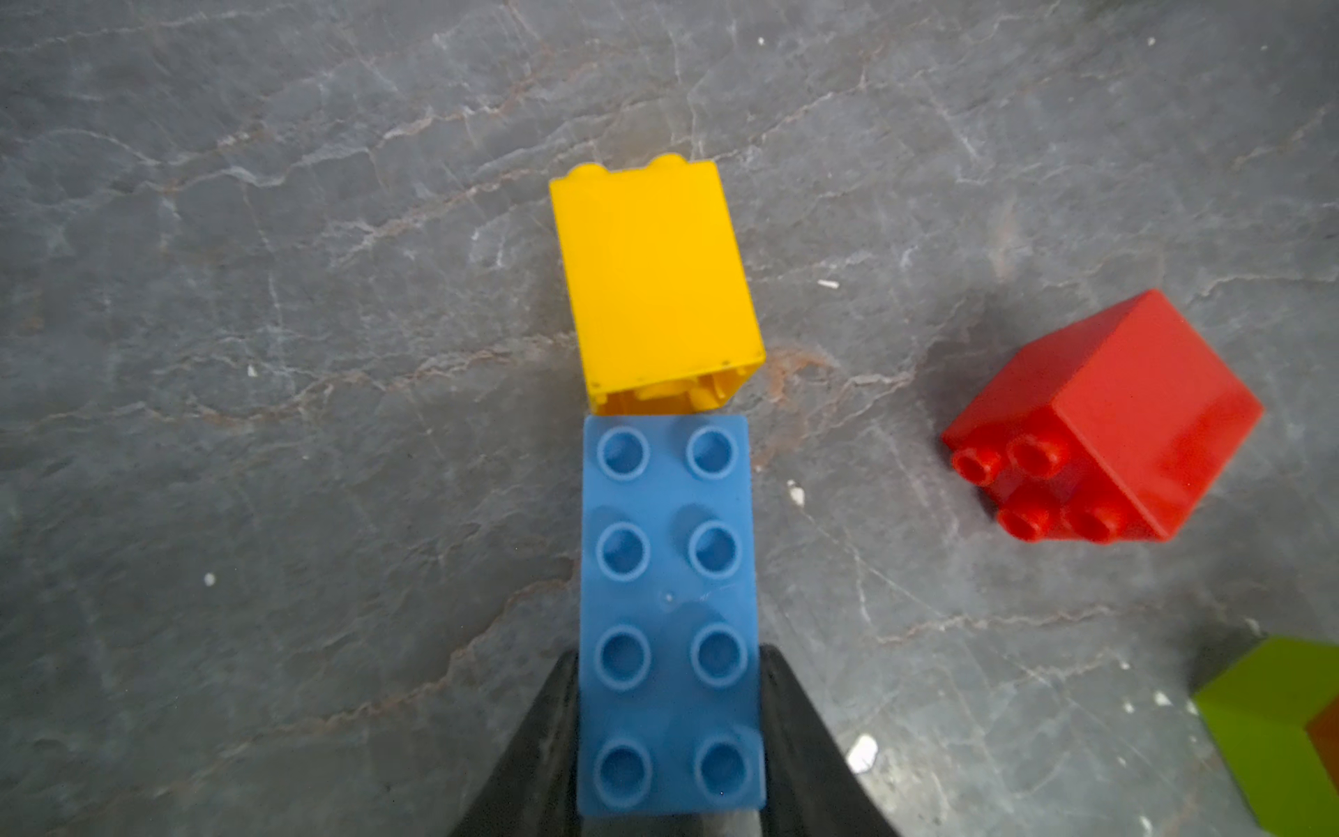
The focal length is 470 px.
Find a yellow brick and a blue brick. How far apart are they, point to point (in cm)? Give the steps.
Yellow brick: pixel (653, 282), depth ≈ 8.3 cm
Blue brick: pixel (667, 579), depth ≈ 8.2 cm
Difference in the image plane ≈ 4.9 cm
Depth difference = 8.3 - 8.2 = 0.1 cm
Straight-line distance = √(difference in the image plane² + depth difference²) = √(4.9² + 0.1²) = 4.9 cm
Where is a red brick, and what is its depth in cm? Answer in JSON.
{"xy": [1102, 420], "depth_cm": 9.0}
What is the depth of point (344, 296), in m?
0.107
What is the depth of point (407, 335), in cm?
10.7
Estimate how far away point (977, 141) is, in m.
0.139
